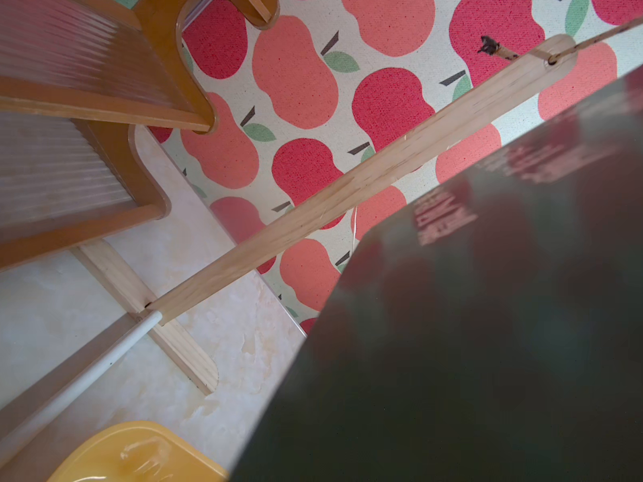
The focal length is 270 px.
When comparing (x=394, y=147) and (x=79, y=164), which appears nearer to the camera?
(x=394, y=147)

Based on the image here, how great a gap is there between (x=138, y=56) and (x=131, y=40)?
0.068ft

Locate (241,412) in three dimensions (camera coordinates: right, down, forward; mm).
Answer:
(-106, 216, 374)

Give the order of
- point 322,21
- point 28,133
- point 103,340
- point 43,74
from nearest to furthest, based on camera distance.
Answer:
point 43,74, point 103,340, point 28,133, point 322,21

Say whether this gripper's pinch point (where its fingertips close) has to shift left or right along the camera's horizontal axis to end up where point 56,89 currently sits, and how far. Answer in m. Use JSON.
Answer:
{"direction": "left", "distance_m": 0.184}

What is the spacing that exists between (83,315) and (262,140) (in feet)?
1.29

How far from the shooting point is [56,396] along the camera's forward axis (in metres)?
0.23

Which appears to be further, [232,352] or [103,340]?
[232,352]

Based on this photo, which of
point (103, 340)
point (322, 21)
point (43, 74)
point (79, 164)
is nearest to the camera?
point (43, 74)

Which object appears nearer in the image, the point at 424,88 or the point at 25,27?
the point at 25,27

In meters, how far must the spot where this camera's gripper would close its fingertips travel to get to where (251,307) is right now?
0.43

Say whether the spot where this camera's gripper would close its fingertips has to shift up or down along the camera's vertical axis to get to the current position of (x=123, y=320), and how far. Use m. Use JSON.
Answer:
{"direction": "down", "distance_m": 0.032}

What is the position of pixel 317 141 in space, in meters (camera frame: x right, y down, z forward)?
(-0.006, -0.186, 0.539)

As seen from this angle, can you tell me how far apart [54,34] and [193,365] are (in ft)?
1.04

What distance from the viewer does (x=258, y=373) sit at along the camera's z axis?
433 millimetres

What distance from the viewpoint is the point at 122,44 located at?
0.29m

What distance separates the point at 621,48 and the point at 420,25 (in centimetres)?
33.8

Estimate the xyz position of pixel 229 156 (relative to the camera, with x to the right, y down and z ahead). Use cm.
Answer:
(-18.9, -16.6, 57.7)

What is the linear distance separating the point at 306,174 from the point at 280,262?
20.3 centimetres

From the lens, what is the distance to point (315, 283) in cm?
64.2

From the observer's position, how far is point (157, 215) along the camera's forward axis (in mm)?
390

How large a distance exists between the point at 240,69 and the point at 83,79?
0.35 m

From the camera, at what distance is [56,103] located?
18.5 cm

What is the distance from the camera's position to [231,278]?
0.29 meters

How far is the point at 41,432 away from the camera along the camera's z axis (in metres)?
0.22

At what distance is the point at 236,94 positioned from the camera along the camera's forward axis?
1.760 feet

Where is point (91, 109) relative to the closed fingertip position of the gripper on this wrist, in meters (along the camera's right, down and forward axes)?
(-0.173, -0.139, 0.112)
